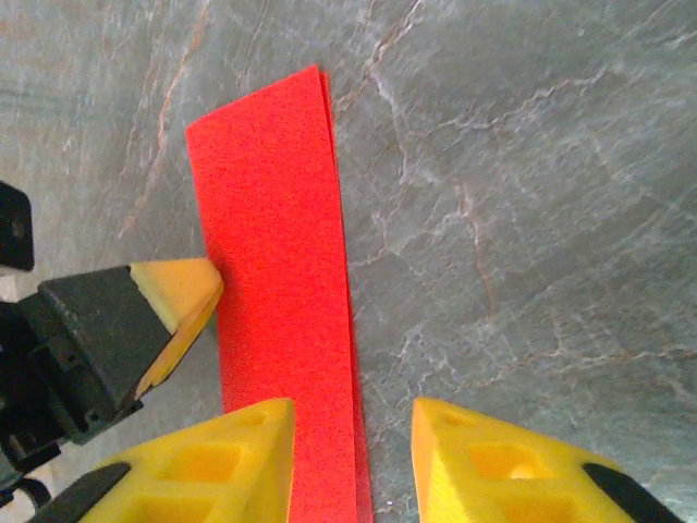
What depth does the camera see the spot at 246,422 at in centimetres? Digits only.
7.8
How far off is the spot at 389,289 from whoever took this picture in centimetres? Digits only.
15.2
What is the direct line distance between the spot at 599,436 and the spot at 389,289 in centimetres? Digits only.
7.5
